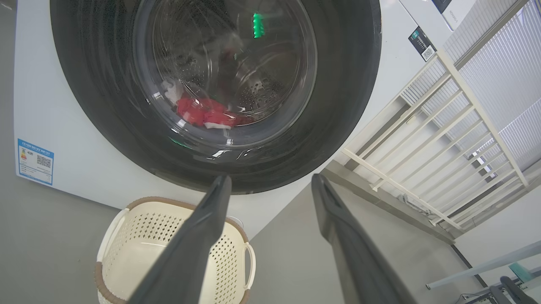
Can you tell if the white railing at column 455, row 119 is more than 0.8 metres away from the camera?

Yes.

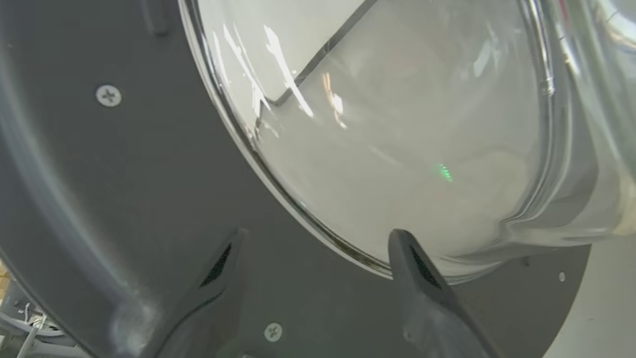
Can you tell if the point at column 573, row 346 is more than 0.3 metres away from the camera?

Yes.

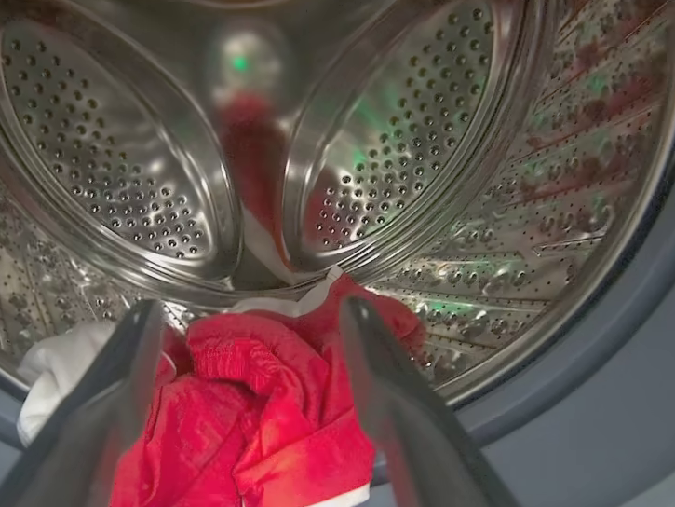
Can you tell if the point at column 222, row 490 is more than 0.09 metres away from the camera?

Yes.

